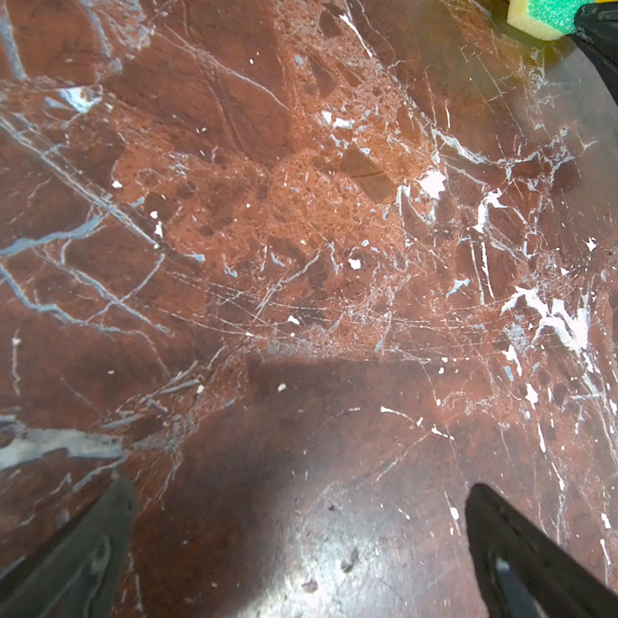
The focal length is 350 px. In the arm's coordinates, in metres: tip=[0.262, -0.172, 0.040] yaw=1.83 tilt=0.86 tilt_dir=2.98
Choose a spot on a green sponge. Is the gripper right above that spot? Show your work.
Green sponge: pixel (544, 24)
Going straight down, the gripper lands at: (258, 484)
Offset right in the image ≈ 0.215 m
Offset up in the image ≈ 0.296 m
Image right, in the arm's axes = (cos(yaw), sin(yaw)) = (cos(1.83), sin(1.83)) = (-0.256, 0.967)
Image up, in the arm's axes = (-sin(yaw), cos(yaw)) = (-0.967, -0.256)
Move = offset right × image right + offset up × image up = 0.215 × (-0.256, 0.967) + 0.296 × (-0.967, -0.256) = (-0.341, 0.132) m
Target = tip + move = (0.262, -0.172) + (-0.341, 0.132) = (-0.079, -0.040) m
Distance to move = √((-0.341)² + 0.132²) = 0.366 m
Lined up (within 0.02 m)? 0.366 ≥ 0.02, so no
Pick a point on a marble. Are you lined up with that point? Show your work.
Marble: pixel (284, 258)
Going straight down, the gripper lands at: (258, 484)
Offset right in the image ≈ 0.008 m
Offset up in the image ≈ 0.082 m
Image right, in the arm's axes = (cos(yaw), sin(yaw)) = (cos(1.83), sin(1.83)) = (-0.256, 0.967)
Image up, in the arm's axes = (-sin(yaw), cos(yaw)) = (-0.967, -0.256)
Move = offset right × image right + offset up × image up = 0.008 × (-0.256, 0.967) + 0.082 × (-0.967, -0.256) = (-0.081, -0.013) m
Target = tip + move = (0.262, -0.172) + (-0.081, -0.013) = (0.181, -0.185) m
Distance to move = √((-0.081)² + (-0.013)²) = 0.082 m
Lined up (within 0.02 m)? 0.082 ≥ 0.02, so no
